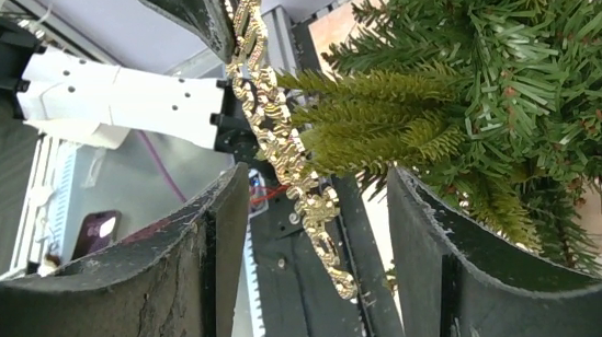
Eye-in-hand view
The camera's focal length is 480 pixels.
**Question:** Which gripper side, right or left, should face the tree for a sideways push, as the camera sees it?
A: left
B: right
**Answer:** B

**Question:** Hit the tree from its right side, as seen in the image: would it move toward the picture's middle?
A: yes
B: no
**Answer:** A

